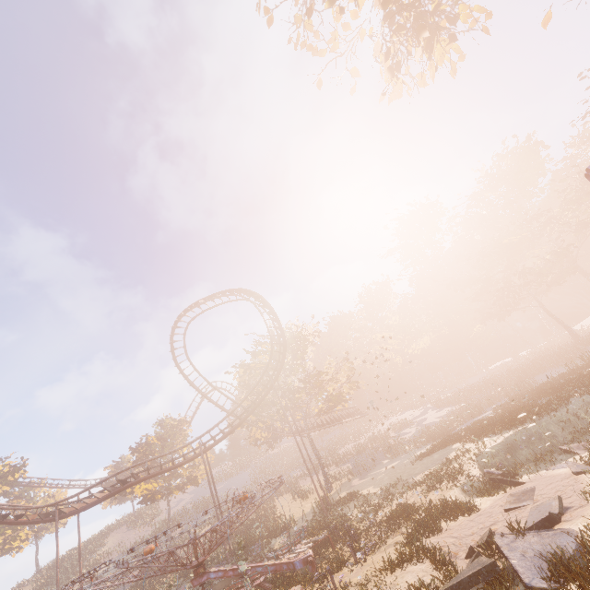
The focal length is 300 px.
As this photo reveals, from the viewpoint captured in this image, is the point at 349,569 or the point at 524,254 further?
the point at 524,254

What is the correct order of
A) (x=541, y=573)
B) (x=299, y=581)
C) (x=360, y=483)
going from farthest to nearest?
(x=360, y=483) > (x=299, y=581) > (x=541, y=573)

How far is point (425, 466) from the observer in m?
21.9

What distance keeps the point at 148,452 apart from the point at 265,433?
60.1 ft

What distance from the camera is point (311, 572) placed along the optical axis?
12.7 meters

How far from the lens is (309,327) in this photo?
139 ft

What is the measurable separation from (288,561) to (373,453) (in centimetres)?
2965

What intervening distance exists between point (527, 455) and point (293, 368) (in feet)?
88.1

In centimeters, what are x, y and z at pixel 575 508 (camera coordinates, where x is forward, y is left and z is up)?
(816, -777, -591)

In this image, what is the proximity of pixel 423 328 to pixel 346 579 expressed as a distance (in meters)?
56.0

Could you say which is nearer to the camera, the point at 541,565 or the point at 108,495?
the point at 541,565

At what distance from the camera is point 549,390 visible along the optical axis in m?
22.2

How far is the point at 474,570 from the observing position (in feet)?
22.6

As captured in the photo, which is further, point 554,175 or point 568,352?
point 554,175

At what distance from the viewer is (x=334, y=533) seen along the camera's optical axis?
54.6 ft

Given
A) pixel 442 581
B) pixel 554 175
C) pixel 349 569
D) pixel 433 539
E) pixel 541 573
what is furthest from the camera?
pixel 554 175

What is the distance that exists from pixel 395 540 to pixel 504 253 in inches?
2204

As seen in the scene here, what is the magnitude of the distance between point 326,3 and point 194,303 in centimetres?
2692

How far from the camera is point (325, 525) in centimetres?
1873

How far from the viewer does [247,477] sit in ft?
196

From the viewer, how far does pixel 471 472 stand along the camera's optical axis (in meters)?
14.3

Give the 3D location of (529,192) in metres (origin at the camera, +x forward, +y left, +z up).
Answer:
(56.47, -44.91, 19.68)

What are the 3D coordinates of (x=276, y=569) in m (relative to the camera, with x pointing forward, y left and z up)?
(13.34, 0.85, -12.40)
